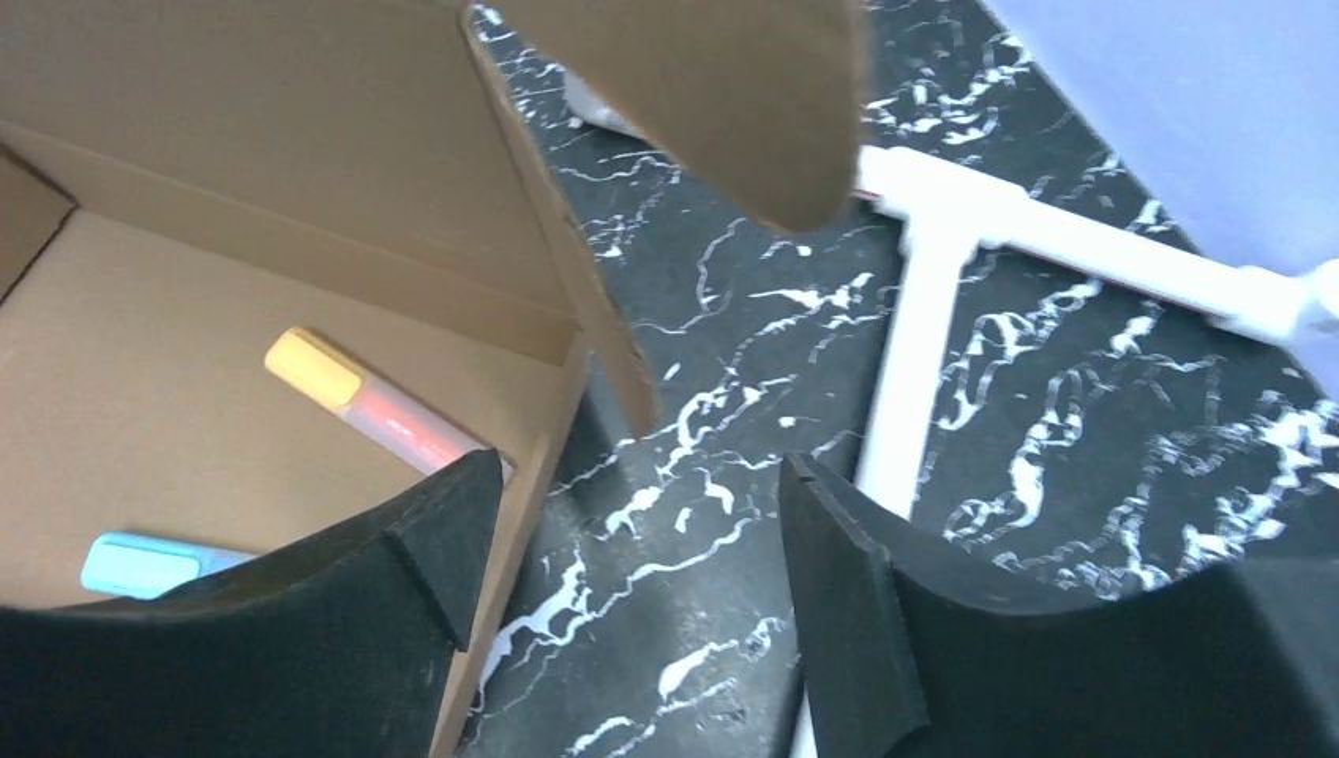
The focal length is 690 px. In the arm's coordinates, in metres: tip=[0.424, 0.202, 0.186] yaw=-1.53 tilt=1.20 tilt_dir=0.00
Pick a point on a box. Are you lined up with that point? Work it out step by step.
Box: at (303, 220)
Spot straight below the gripper: (607, 543)
Offset right in the picture ≈ -0.112 m
Offset up in the picture ≈ 0.101 m
Picture right, in the arm's axes = (cos(yaw), sin(yaw)) = (cos(-1.53), sin(-1.53)) = (0.041, -0.999)
Picture up, in the arm's axes = (-sin(yaw), cos(yaw)) = (0.999, 0.041)
Move = offset right · picture right + offset up · picture up = -0.112 · (0.041, -0.999) + 0.101 · (0.999, 0.041) = (0.096, 0.116) m
New position = tip + move = (0.424, 0.202) + (0.096, 0.116) = (0.520, 0.318) m
Distance to move = √(0.096² + 0.116²) = 0.151 m
Lined up (within 0.02 m)? 0.151 ≥ 0.02, so no
